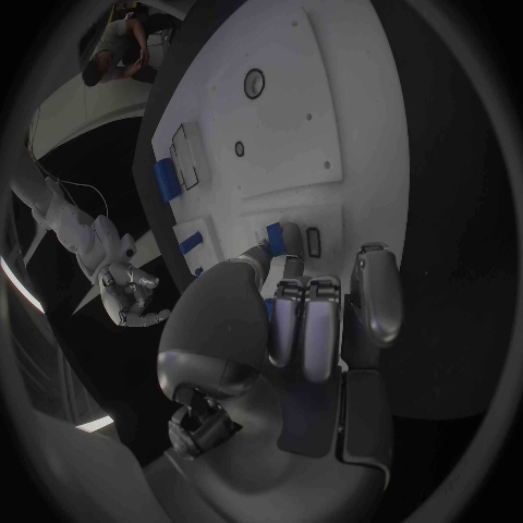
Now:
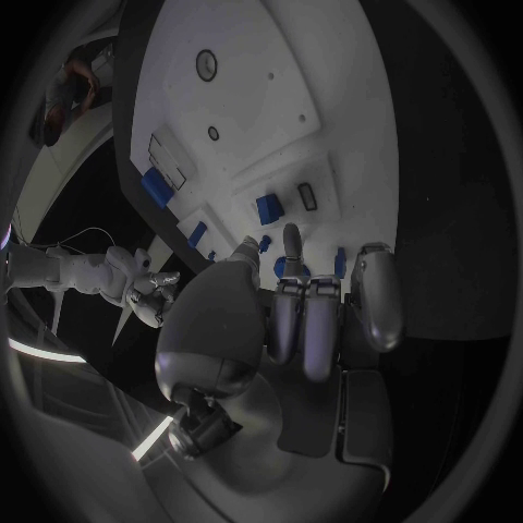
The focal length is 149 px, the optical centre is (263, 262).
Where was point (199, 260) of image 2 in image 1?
[185, 273]
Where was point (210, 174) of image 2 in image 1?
[223, 189]
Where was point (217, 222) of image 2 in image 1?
[214, 240]
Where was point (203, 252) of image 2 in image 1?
[190, 265]
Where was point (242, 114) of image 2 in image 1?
[272, 141]
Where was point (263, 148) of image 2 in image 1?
[282, 181]
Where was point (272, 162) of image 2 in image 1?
[287, 199]
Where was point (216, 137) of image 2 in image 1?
[240, 154]
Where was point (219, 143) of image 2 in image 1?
[242, 160]
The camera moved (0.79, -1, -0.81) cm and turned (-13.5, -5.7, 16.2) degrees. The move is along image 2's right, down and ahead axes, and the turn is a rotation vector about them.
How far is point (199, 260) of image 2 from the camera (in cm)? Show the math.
In image 1: (185, 273)
Lens distortion: too large to triangulate
Depth ≈ 49.9 cm
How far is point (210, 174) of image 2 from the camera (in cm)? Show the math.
In image 1: (223, 189)
Lens distortion: too large to triangulate
Depth ≈ 17.0 cm
